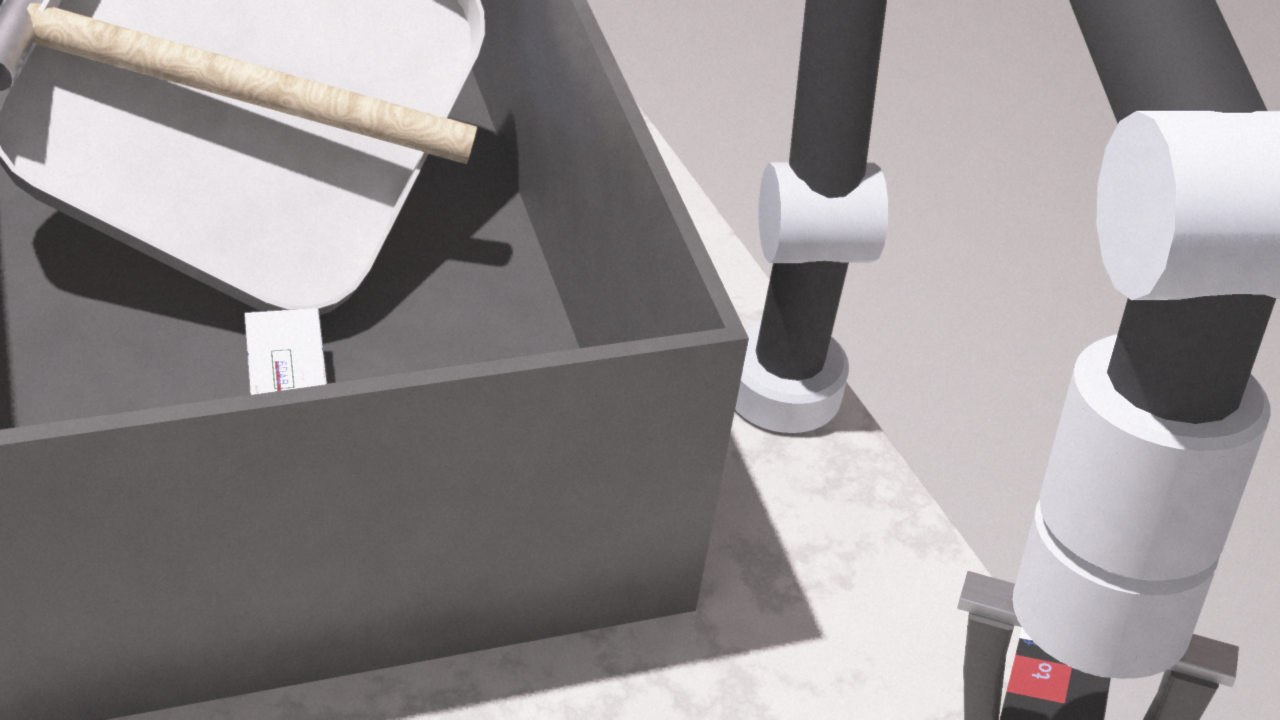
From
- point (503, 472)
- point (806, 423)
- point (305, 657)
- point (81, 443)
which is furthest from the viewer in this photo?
point (806, 423)

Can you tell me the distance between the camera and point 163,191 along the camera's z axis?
1162 mm

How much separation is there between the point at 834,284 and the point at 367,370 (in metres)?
0.303

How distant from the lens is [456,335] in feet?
3.880

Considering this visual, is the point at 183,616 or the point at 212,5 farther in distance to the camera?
the point at 212,5

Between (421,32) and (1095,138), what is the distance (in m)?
2.008

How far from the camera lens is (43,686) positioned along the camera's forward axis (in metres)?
0.920

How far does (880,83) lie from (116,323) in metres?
2.088

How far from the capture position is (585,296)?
3.780ft

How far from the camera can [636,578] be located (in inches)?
39.58

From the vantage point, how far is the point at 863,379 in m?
2.544

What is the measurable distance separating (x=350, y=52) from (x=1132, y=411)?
74.2 centimetres

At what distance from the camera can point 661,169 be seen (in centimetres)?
97.9

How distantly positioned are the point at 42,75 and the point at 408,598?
1.462 feet

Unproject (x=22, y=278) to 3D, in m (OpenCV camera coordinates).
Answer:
(-0.404, -0.053, 1.180)

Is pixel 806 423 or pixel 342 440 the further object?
pixel 806 423

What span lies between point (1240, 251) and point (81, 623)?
59.9cm

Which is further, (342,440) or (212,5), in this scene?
(212,5)

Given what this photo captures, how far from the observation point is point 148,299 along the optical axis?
3.865 feet

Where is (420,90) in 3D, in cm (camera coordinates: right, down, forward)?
(-14.8, -18.2, 121.7)

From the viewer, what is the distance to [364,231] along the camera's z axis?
1194mm

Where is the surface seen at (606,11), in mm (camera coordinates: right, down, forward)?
(-58, -604, 3132)

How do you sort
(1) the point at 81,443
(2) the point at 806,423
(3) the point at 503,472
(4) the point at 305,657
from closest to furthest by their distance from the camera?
(1) the point at 81,443
(3) the point at 503,472
(4) the point at 305,657
(2) the point at 806,423
